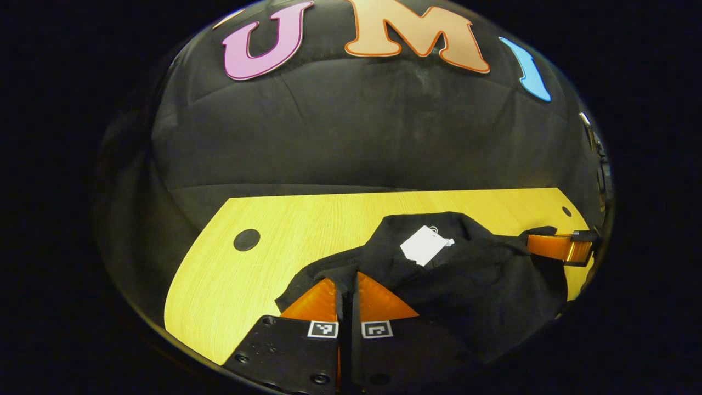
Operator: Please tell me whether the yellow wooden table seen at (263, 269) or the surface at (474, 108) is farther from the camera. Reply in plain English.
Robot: The surface at (474, 108) sits farther back.
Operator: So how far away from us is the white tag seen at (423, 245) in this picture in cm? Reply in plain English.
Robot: It's 21.1 cm away.
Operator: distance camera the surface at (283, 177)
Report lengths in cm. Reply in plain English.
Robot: 41.4 cm or so.
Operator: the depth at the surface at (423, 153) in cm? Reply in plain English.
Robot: The depth is 34.5 cm.
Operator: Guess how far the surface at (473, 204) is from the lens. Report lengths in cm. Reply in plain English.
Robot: 29.0 cm or so.
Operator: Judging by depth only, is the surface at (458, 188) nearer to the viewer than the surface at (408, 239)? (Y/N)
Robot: N.
